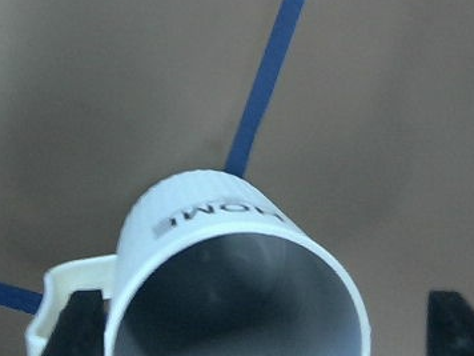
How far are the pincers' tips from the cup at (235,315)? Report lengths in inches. 5.3
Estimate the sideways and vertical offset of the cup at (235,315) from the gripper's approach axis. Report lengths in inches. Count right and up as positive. (-0.1, -2.4)
